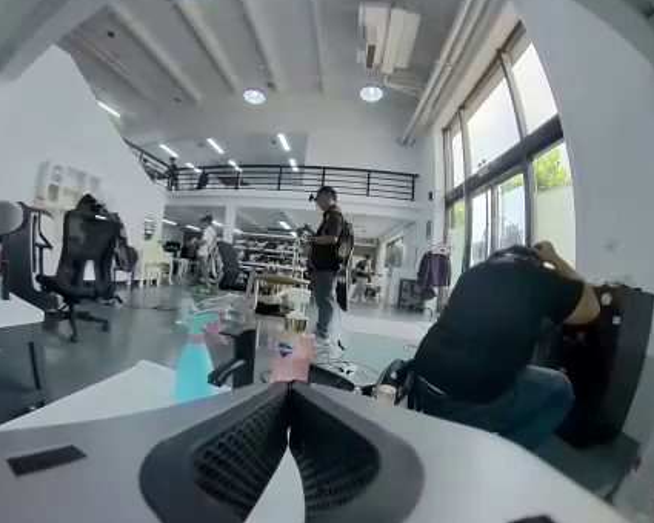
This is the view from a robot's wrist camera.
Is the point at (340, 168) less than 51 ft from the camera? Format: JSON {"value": true}
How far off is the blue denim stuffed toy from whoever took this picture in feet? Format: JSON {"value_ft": null}
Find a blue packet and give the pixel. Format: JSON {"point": null}
